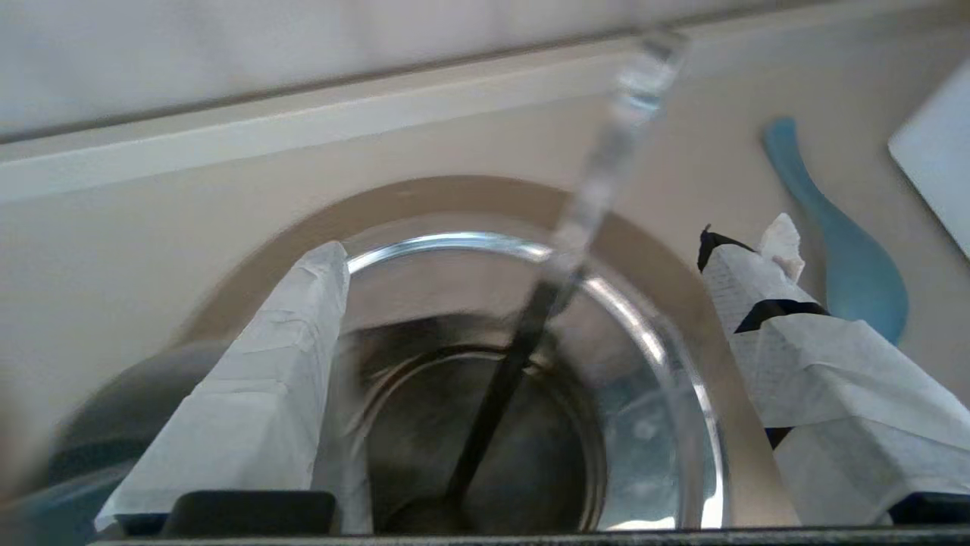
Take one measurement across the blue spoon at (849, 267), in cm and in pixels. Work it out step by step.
Actual span: about 13.3 cm
Opposite edges: (761, 141), (899, 340)
Apparent span = sqrt((899 - 761)^2 + (340 - 141)^2) = 242 px
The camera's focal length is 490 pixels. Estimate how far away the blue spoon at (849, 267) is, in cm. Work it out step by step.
Distance = focal length * actual span / apparent span = 490 * 13.3 / 242 = 26.9 cm
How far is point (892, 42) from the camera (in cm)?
32.3
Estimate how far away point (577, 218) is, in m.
0.274
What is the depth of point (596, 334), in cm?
25.4
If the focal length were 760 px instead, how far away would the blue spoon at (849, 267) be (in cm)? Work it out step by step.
Distance = focal length * actual span / apparent span = 760 * 13.3 / 242 = 41.8 cm
